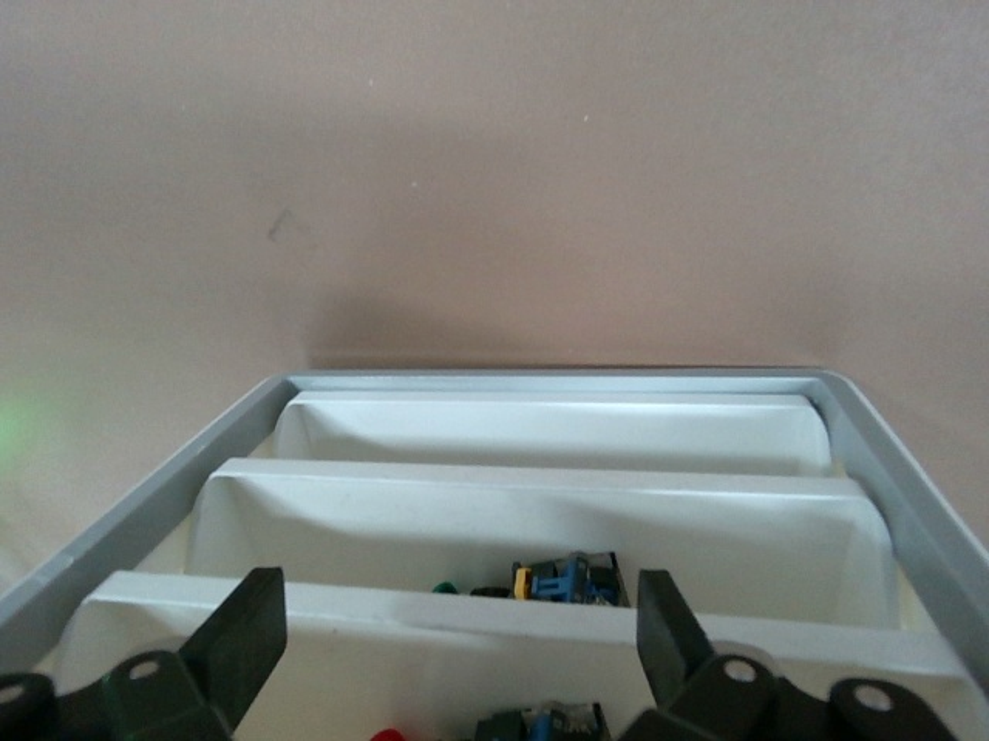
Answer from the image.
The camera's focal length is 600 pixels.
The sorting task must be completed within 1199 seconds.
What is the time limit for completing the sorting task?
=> The time limit for the sorting task is 1199 seconds.
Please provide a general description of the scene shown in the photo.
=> A rack of open compartments stands against a plain wall, seen from above and in front. Some of the compartments hold a few small, colourful items. Two dark gripper fingers extend into the lower part of the view.
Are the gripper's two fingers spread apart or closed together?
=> The two fingers are spread apart.
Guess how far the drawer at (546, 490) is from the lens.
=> 9in
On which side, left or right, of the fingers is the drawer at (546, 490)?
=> Right
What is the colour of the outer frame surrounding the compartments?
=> Grey
